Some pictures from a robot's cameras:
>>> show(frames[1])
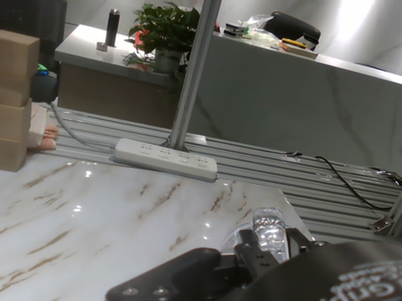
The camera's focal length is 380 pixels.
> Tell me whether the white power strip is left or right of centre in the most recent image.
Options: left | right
left
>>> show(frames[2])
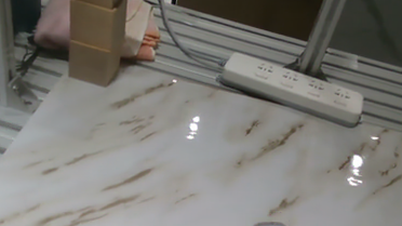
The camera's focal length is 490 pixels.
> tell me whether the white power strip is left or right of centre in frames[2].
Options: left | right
right
